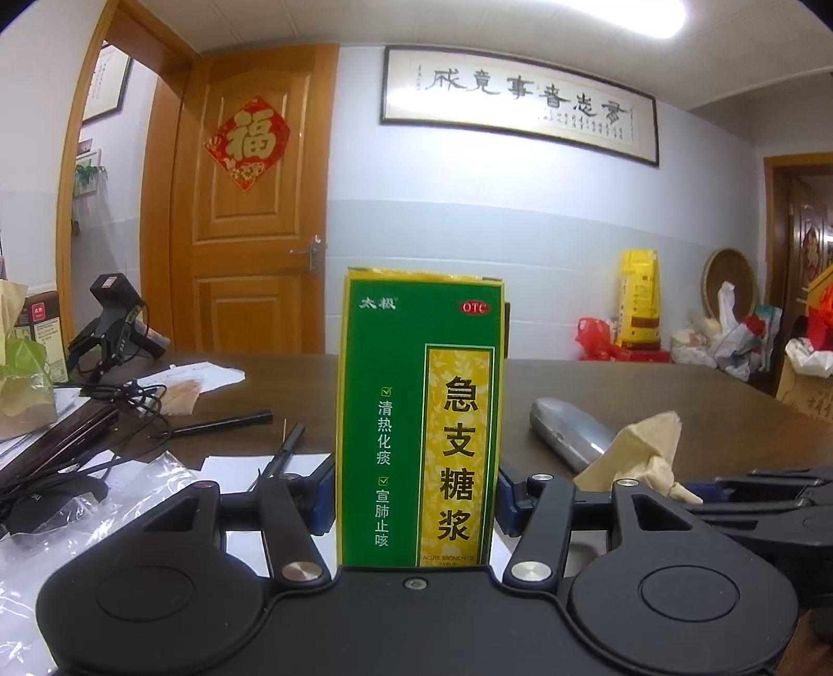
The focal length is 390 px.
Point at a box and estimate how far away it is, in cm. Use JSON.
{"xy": [420, 360], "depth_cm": 11.6}
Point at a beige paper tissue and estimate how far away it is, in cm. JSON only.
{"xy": [643, 451], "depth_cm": 19.3}
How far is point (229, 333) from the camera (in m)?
1.737
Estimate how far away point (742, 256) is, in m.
1.788
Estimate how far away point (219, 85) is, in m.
1.375
